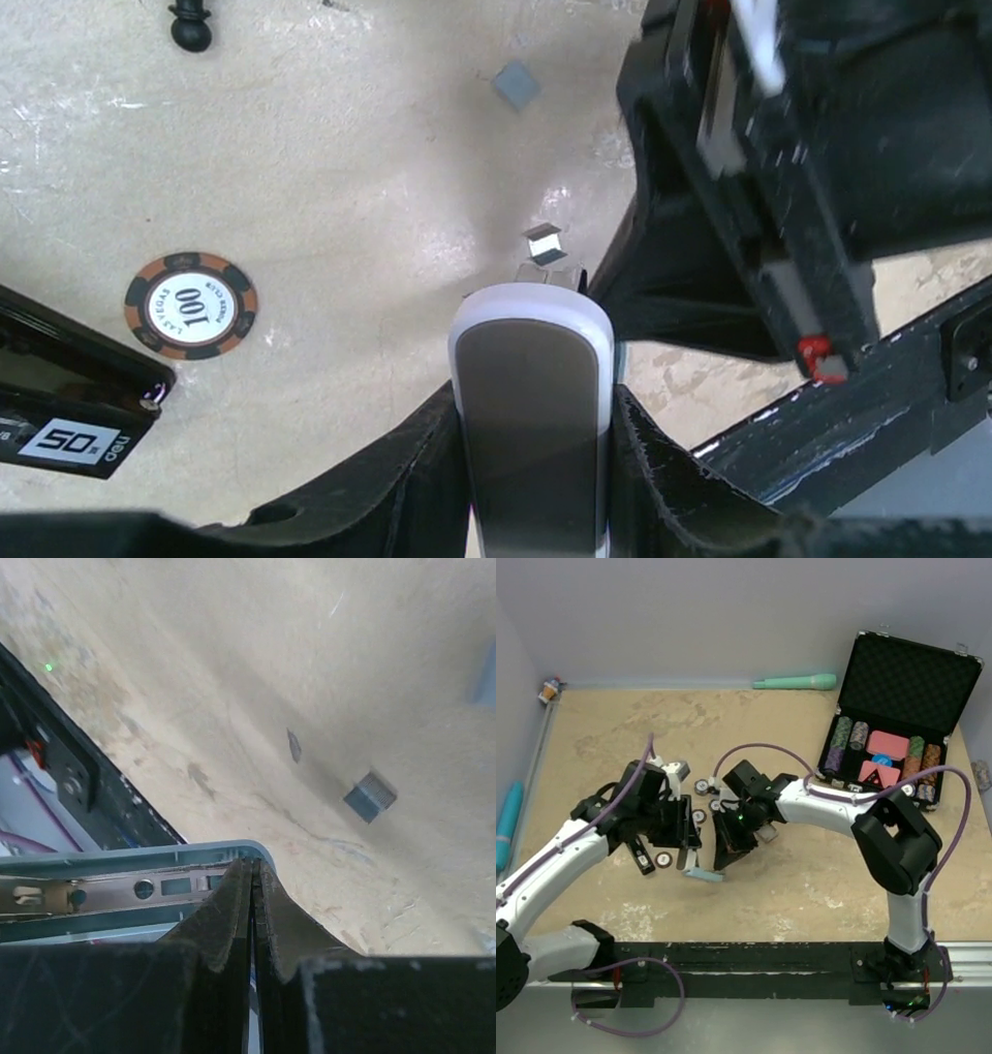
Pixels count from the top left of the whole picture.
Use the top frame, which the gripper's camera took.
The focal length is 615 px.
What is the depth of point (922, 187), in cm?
12.5
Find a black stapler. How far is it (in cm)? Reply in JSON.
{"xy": [45, 406], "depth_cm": 17.1}
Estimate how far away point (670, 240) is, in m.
0.160
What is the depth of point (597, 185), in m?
0.275
